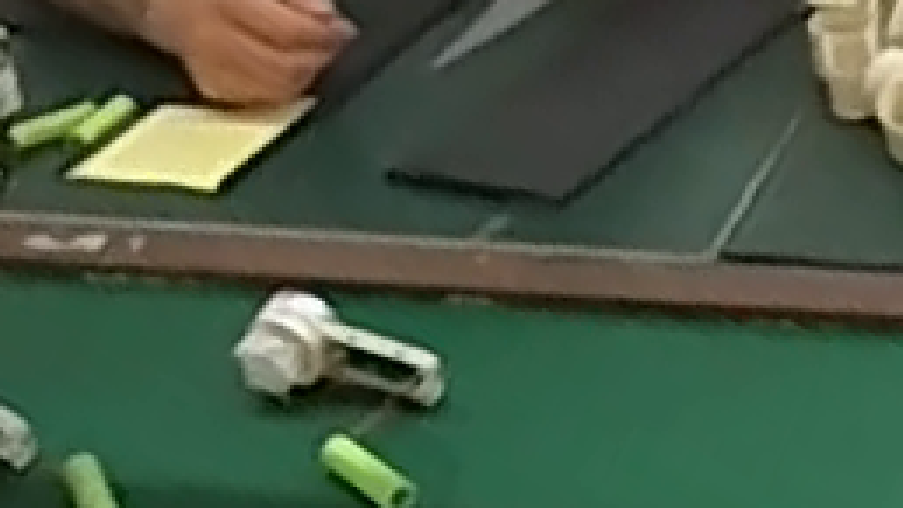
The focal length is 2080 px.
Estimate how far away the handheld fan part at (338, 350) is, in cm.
92.5
